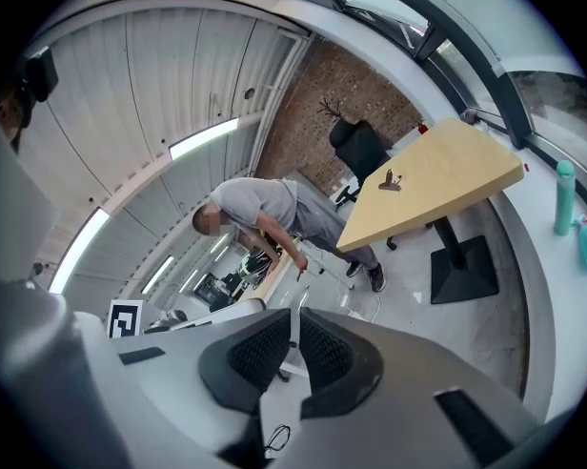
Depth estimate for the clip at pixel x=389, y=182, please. 49 cm
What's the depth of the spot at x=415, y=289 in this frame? 78 cm
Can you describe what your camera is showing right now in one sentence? A fisheye view past my gripper's dark fingers shows a person in grey clothes leaning over in a workspace, near a wooden-topped table with a small metal object on it, an office chair and a row of windows.
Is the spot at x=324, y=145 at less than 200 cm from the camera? nope
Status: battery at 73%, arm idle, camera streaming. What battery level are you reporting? 73%
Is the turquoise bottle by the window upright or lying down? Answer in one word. Upright
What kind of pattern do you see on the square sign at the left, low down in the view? It has a blocky black-and-white pattern, like a visual marker.
